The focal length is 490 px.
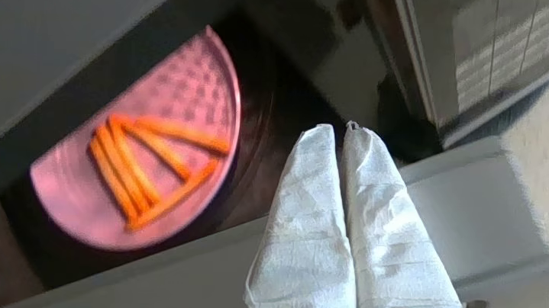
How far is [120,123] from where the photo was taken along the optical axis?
420 millimetres

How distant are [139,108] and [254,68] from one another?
0.341 feet

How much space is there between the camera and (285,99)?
389mm

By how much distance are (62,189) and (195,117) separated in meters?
0.128

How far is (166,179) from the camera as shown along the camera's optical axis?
40.1cm

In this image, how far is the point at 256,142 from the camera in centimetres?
38.9

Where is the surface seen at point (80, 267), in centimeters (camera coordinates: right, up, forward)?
(-16.2, -9.6, 41.4)

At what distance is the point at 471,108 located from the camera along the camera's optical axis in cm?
32.4

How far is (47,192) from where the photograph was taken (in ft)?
1.348

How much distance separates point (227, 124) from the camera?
0.392 m

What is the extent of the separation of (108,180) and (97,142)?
0.036m

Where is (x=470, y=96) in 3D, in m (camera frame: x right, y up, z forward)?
(0.121, 0.036, 0.301)

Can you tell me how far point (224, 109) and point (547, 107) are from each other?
24.4 centimetres

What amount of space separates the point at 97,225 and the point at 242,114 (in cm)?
14.7

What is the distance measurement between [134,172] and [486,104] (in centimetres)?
27.3

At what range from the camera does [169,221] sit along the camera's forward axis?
385 mm

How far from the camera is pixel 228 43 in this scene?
40.7 cm

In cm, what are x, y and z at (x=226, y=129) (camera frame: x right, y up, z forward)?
(-3.8, 1.9, 39.1)
